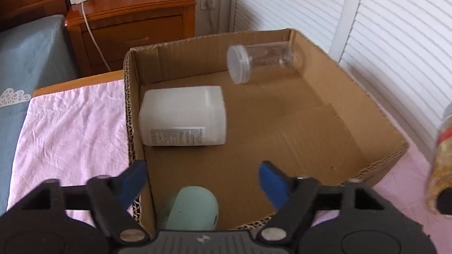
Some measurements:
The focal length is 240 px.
### If the robot picked up the pink cloth near x=74, y=133, which horizontal direction would it need to carry it to reach the box near x=308, y=120?
Options: left | right
right

### Along the horizontal axis of the image, is the white container near x=176, y=116 left or right of the box near x=308, y=120?
Options: right | left
left

### Estimate the width of the white container near x=176, y=116: is it above 0.12 m?
Options: Yes | No
No

